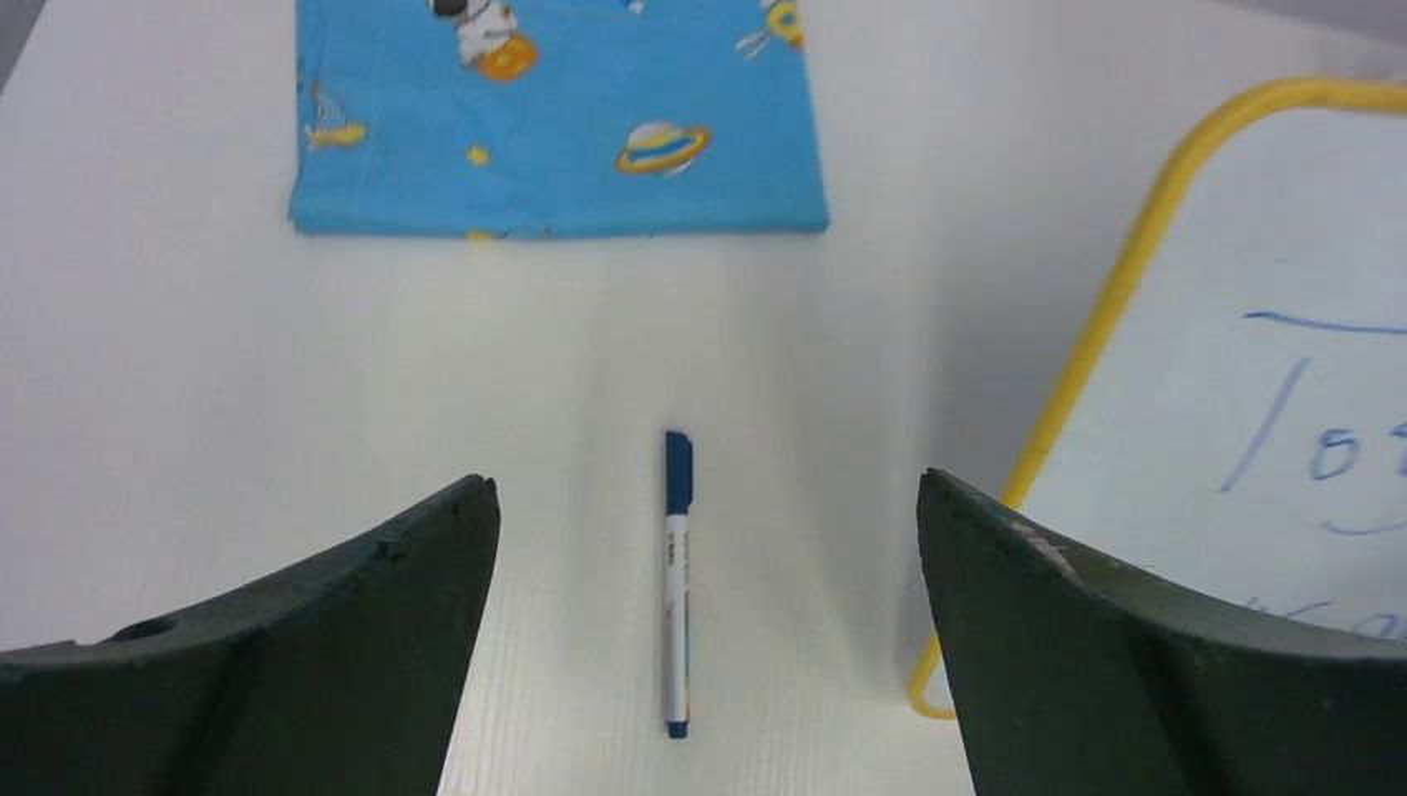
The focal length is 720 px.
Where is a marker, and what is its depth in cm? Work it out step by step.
Location: (676, 443)
Endpoints: (675, 737), (679, 433)
Size in pixels = sqrt((679 - 675)^2 + (737 - 433)^2) = 304 px
Real size ≈ 14.0 cm
Distance from the camera = focal length * real size / size in pixels = 720 * 14.0 / 304 = 33.2 cm
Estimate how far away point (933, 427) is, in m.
0.388
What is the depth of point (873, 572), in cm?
35.9
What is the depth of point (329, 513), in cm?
32.3
